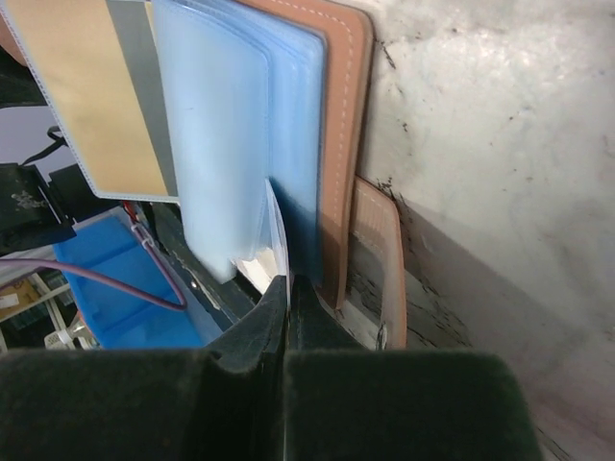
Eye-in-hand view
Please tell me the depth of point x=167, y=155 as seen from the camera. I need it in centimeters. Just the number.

16.2

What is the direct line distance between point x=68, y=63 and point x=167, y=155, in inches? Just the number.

1.8

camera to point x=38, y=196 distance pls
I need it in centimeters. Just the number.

38.5

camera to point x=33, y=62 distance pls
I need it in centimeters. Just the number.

13.6

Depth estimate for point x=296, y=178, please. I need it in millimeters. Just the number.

113

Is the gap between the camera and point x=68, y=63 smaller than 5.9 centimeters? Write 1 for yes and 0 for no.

0

